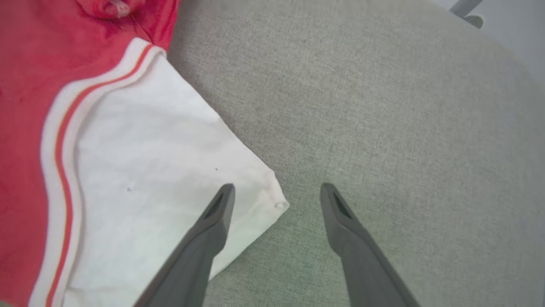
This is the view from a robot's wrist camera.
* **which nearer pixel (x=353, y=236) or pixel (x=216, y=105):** pixel (x=353, y=236)
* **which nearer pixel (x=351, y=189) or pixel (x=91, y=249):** pixel (x=91, y=249)
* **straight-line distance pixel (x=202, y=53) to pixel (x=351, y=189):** 150 mm
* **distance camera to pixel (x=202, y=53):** 159 mm
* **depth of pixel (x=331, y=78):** 170 mm
